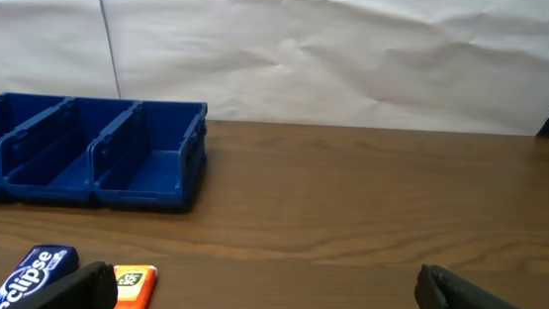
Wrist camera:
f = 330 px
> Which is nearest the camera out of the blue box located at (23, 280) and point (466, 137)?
blue box located at (23, 280)
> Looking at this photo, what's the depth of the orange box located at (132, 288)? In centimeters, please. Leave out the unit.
26.4
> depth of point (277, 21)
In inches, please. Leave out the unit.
21.0
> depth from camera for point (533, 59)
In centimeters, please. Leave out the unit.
56.4
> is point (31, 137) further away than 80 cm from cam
No
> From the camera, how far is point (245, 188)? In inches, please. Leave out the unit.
16.9
